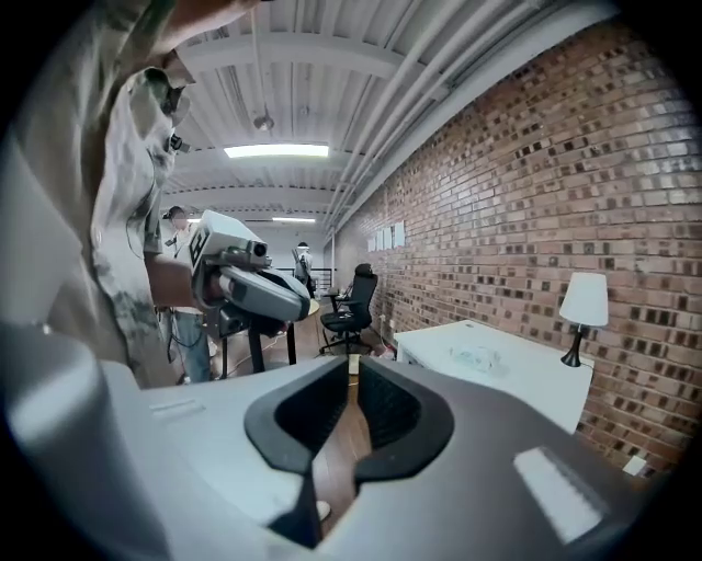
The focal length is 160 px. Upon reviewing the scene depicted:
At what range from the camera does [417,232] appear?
4.973ft

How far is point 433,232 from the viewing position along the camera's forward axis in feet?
4.231

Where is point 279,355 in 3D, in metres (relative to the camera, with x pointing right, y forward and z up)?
(-0.898, 1.796, -0.963)

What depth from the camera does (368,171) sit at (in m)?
2.335

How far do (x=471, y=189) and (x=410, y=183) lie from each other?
80.7cm

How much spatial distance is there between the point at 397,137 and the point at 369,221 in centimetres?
142.0

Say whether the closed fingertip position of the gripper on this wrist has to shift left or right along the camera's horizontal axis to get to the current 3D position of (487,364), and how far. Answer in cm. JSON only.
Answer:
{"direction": "right", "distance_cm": 44.9}

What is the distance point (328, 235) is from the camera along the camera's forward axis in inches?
194.04

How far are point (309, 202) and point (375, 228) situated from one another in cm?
225.0

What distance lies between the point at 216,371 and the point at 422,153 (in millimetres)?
3003

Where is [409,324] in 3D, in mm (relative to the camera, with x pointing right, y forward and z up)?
(590, 1635, -506)

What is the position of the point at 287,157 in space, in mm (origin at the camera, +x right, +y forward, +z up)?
(-1003, 2121, 1841)

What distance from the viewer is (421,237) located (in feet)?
4.765

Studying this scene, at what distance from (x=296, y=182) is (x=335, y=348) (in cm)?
353.2

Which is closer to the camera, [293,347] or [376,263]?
[293,347]

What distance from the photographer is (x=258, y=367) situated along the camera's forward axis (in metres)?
1.110

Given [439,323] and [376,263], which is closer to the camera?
[439,323]

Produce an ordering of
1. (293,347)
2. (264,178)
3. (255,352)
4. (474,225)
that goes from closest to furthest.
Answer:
(474,225) < (255,352) < (293,347) < (264,178)

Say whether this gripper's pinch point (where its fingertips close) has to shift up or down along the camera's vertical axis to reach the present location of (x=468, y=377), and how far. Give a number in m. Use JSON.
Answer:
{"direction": "down", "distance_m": 0.278}

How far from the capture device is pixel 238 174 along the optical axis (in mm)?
2719

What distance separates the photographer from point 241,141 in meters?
1.768

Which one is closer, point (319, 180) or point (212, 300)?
point (212, 300)

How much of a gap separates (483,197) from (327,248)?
14.642 feet

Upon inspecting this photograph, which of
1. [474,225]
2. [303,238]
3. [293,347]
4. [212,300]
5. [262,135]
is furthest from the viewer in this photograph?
[303,238]

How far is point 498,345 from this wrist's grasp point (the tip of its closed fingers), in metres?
0.872

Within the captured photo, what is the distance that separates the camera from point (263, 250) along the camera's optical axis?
214mm

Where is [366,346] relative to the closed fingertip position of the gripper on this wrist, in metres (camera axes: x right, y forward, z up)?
(0.181, 1.876, -0.835)
